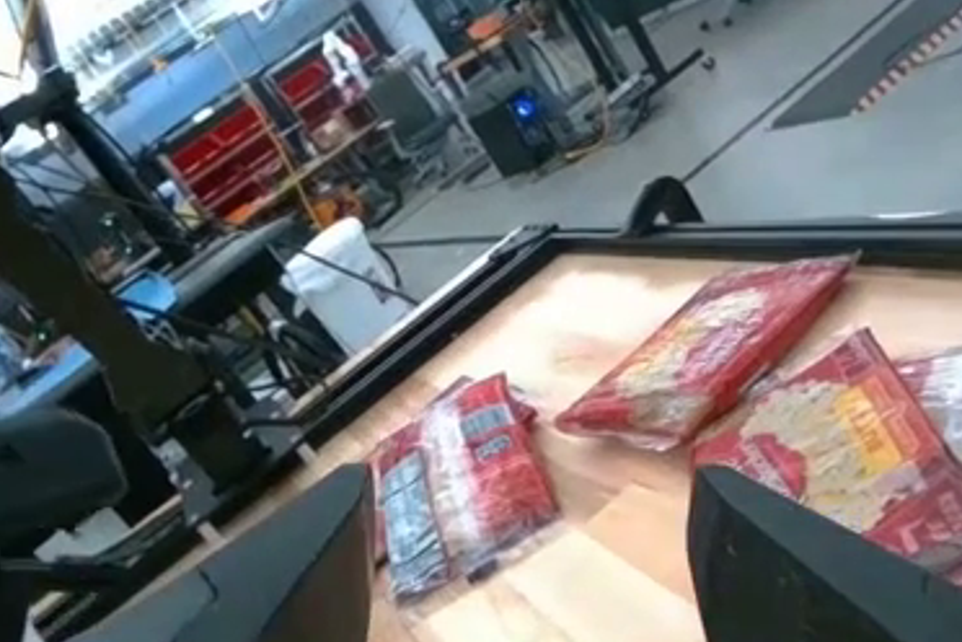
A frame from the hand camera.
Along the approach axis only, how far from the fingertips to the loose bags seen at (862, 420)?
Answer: The loose bags seen at (862, 420): 208 millimeters.
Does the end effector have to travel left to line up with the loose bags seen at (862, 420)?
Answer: Nope.
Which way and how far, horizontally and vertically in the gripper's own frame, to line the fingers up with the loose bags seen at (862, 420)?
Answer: You'd move 151 millimeters to the right and 84 millimeters down.
